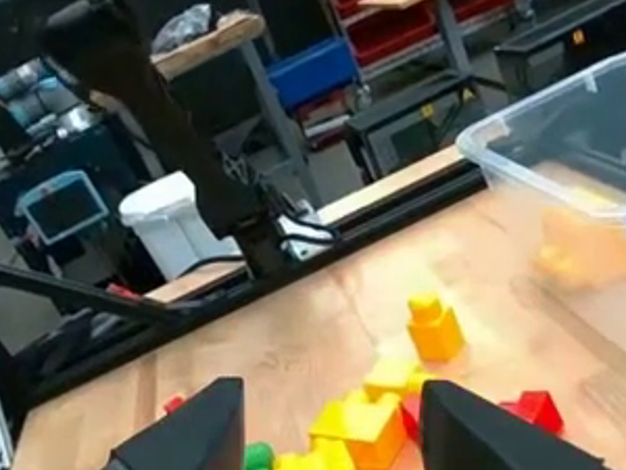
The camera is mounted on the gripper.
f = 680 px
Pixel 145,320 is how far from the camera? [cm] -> 82.9 centimeters
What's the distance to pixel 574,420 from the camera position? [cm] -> 47.1 centimeters
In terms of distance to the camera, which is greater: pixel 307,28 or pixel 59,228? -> pixel 307,28
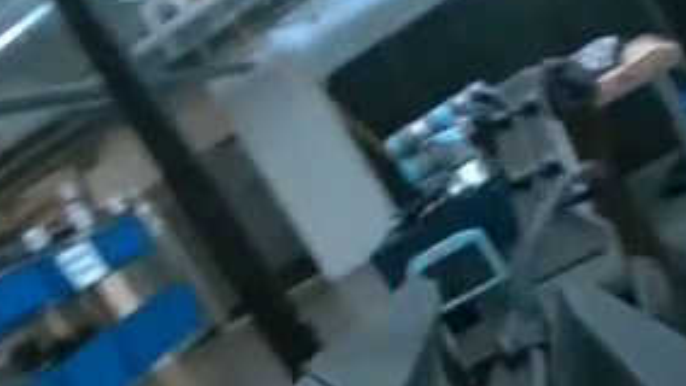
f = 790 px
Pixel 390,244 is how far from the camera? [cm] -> 296.0 centimeters
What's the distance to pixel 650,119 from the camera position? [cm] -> 326.1 centimeters
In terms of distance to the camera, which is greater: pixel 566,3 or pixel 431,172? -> pixel 566,3
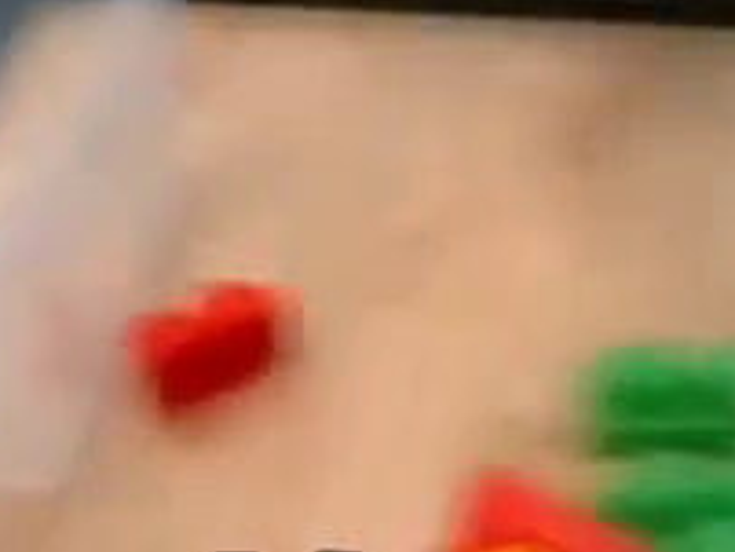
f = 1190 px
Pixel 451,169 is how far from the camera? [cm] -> 59.5 centimeters
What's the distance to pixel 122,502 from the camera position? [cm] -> 44.8 centimeters
